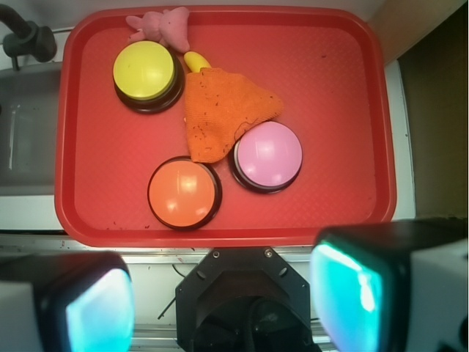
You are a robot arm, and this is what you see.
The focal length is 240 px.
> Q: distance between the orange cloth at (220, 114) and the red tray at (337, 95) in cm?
16.7 centimetres
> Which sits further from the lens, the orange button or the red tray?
the red tray
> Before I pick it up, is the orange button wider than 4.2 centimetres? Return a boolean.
true
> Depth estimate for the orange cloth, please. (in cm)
26.9 centimetres
